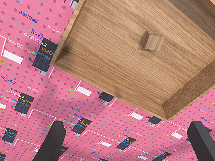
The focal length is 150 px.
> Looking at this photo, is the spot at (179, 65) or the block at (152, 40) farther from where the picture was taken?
It would be the spot at (179, 65).
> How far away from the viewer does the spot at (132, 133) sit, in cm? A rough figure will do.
43 cm.
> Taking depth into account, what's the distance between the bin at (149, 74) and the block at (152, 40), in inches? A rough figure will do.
It comes to 3 in.
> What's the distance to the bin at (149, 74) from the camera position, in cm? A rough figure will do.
I'd say 31 cm.
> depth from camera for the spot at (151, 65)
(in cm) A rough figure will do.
29 cm.
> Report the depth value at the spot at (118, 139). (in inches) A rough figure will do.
Depth: 18 in.
